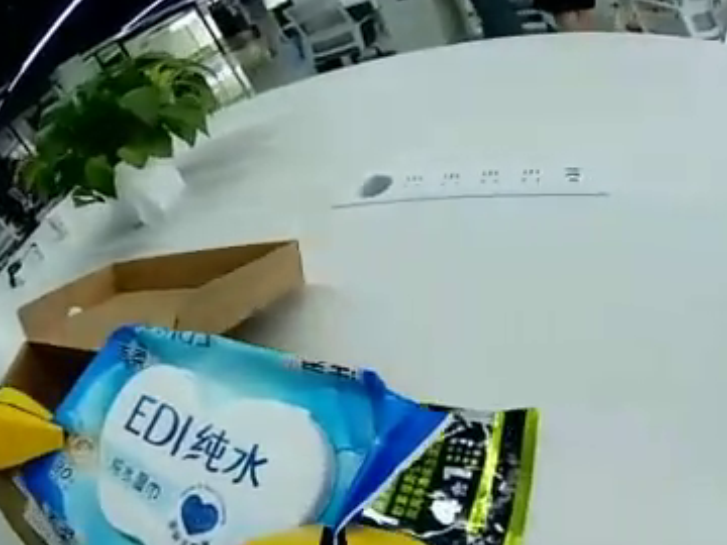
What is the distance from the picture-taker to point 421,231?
0.382m

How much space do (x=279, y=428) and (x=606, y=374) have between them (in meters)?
0.197

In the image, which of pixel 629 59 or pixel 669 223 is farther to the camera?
pixel 629 59

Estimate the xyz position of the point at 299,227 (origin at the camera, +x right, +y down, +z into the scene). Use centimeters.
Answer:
(-6.9, -5.1, 46.4)

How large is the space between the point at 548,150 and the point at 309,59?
317.6 centimetres

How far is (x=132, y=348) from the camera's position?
0.182m

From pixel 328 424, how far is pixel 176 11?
6.826 m

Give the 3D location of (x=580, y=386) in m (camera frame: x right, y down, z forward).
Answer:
(0.130, 0.063, 0.223)

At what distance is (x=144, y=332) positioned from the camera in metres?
0.185

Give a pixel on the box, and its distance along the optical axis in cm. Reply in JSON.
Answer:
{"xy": [170, 289], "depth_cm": 44.7}

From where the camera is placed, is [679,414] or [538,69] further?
[538,69]

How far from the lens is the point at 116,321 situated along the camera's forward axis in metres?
0.355

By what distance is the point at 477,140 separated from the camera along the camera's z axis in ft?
1.545

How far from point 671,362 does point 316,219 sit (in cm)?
36.8

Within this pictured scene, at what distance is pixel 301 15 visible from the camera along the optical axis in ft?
9.303

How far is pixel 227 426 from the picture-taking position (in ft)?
0.456

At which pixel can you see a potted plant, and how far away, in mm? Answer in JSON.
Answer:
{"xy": [120, 116], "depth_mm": 553}

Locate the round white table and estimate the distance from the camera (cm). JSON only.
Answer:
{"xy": [657, 307], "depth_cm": 23.8}

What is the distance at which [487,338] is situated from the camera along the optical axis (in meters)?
0.273

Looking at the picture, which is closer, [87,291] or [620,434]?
[620,434]
